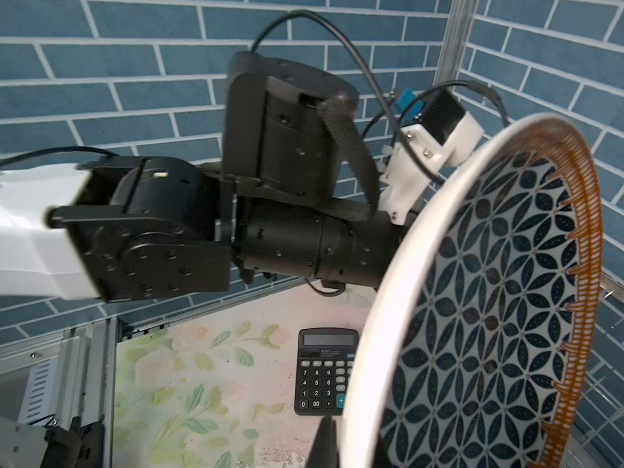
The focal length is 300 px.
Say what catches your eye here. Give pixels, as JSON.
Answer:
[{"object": "patterned plate", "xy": [478, 303]}]

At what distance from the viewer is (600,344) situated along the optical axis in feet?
1.433

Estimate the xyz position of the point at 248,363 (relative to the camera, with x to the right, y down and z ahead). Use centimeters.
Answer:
(-11.9, 23.6, 58.1)

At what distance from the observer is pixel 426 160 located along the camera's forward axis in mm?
217

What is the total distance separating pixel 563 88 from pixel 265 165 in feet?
1.713

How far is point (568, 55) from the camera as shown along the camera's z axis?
0.427 m

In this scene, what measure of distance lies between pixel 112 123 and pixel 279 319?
0.425 meters

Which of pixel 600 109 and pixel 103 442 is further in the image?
pixel 103 442

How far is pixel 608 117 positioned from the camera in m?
0.391

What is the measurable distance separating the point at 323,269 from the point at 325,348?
0.417m

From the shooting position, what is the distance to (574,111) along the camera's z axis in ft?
1.412

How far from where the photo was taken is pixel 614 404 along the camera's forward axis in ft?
1.403

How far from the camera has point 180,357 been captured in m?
0.594

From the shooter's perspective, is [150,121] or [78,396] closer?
[150,121]

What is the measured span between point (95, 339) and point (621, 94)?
3.092ft

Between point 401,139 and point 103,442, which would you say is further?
point 103,442

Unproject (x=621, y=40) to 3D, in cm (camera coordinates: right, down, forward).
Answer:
(40.0, -23.4, 36.8)

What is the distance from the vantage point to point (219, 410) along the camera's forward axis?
51.7cm
